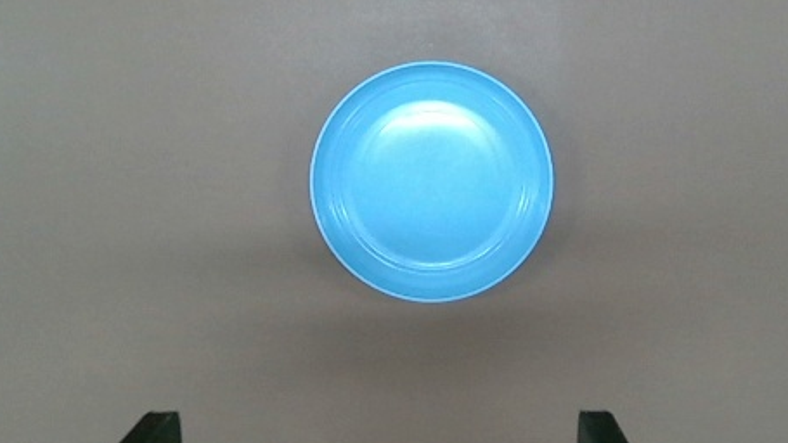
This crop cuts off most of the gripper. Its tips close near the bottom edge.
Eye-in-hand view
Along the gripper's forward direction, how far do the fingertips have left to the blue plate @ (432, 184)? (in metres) 0.405
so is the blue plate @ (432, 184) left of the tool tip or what Nope.
